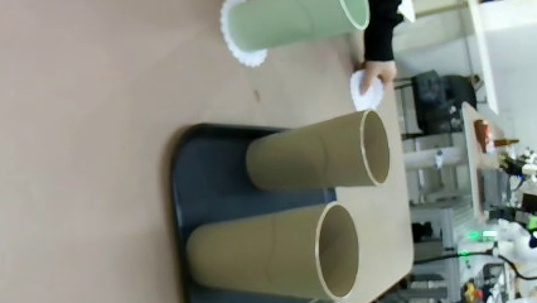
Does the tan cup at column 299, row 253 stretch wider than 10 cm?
nope

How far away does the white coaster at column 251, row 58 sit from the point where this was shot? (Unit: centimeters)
57.9 cm

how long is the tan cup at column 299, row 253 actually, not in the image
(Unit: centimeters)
16.7 cm

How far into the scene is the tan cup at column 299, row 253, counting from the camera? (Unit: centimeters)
36.5 cm

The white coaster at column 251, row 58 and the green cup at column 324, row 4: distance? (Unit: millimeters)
145 mm

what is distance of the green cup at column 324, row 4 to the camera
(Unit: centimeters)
46.9 cm

